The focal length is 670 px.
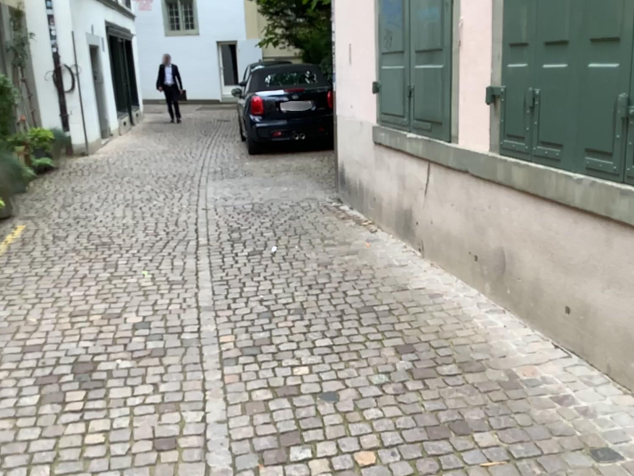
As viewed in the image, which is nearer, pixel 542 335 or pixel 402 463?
pixel 402 463

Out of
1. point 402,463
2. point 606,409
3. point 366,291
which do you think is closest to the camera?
point 402,463

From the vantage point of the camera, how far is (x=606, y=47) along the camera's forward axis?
2781 millimetres

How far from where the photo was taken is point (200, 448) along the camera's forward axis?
2.62m

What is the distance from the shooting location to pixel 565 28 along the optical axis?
303cm

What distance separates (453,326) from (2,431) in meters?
2.26

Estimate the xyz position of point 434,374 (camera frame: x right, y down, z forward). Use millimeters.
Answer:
(549, 638, 3131)

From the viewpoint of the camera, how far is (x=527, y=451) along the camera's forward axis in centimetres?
249

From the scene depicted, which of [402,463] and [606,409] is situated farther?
[606,409]

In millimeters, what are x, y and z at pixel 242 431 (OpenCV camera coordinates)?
(-305, 793, 2727)

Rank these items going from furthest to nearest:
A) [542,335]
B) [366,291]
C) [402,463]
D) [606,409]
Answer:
1. [366,291]
2. [542,335]
3. [606,409]
4. [402,463]

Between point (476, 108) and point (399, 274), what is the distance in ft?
4.02

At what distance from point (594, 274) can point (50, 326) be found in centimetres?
293

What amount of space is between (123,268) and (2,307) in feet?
3.11

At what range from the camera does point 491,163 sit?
383 centimetres

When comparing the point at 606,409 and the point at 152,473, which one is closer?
the point at 152,473

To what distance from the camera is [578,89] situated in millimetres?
3001

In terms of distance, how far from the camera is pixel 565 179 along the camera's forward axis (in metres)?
3.14

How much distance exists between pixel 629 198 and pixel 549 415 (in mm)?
937

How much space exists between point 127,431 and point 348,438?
91 centimetres

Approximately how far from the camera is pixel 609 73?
2.78 meters

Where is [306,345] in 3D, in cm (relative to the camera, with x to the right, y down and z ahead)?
(-6, 57, 352)

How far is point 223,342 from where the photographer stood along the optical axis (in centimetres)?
362
